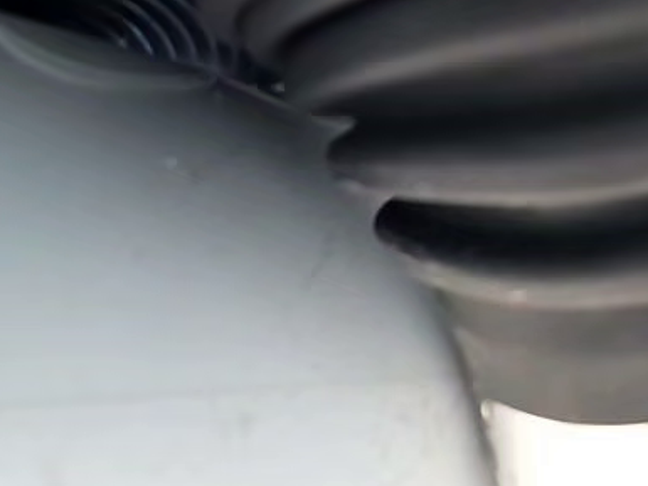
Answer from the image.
[INFO] the surface at [199, 52] distance to camera: 4 inches
[INFO] the white cup at [58, 353] z-depth: 2 inches
[INFO] measured depth of the surface at [600, 456]: 3 inches
[INFO] the surface at [229, 24] depth estimate: 3 inches
[INFO] depth at the surface at [298, 328]: 3 inches
[INFO] viewer distance to the surface at [598, 73]: 2 inches
